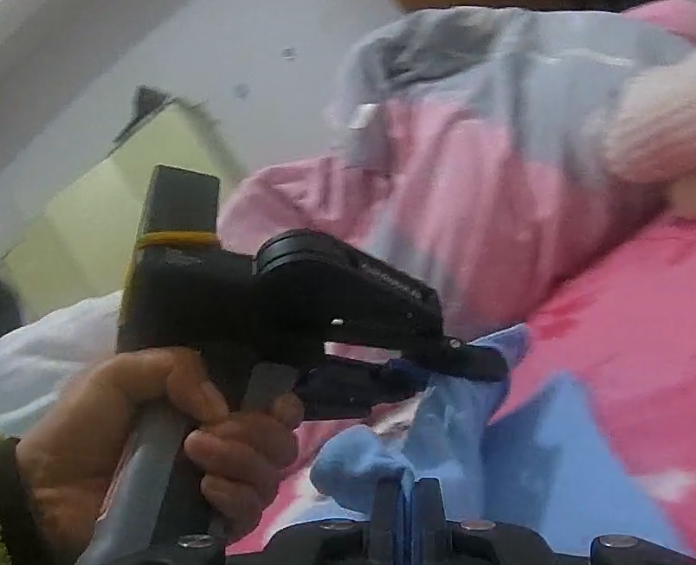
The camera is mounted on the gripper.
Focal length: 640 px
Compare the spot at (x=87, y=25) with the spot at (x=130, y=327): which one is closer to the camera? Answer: the spot at (x=130, y=327)
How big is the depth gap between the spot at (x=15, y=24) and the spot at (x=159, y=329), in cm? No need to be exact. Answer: 199 cm
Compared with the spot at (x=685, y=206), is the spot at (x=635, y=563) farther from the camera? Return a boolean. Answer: false
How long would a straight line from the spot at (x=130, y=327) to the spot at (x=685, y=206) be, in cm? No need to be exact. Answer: 50 cm
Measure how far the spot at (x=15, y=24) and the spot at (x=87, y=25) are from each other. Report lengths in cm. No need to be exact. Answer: 48 cm
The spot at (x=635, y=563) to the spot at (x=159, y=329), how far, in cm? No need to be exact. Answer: 21 cm
